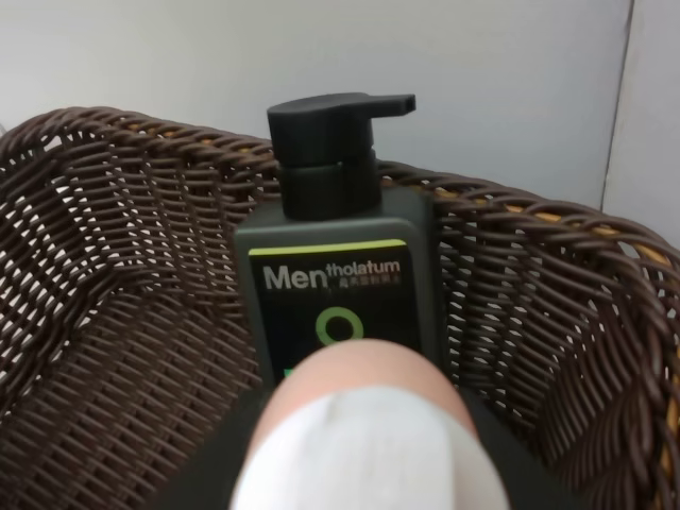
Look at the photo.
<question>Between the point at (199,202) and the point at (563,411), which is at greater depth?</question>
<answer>My answer is the point at (199,202).</answer>
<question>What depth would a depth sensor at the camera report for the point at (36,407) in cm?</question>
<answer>It's 30.2 centimeters away.</answer>
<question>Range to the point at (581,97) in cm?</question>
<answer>The camera is 20.8 centimeters from the point at (581,97).</answer>
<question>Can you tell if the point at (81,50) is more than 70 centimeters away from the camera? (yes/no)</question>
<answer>no</answer>
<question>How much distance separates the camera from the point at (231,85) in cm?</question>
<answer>The point at (231,85) sits about 29.0 centimeters away.</answer>
